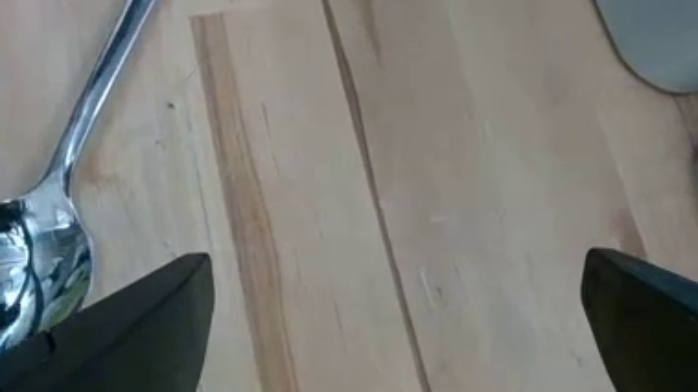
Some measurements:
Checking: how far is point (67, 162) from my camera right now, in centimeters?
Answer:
16.6 cm
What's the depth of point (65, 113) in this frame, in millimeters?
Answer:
173 mm
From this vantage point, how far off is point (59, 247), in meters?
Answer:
0.148 m
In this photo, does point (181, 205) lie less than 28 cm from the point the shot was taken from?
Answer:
yes
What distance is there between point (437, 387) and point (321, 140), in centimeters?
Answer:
8.1 cm
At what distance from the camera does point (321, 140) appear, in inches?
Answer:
7.3 in
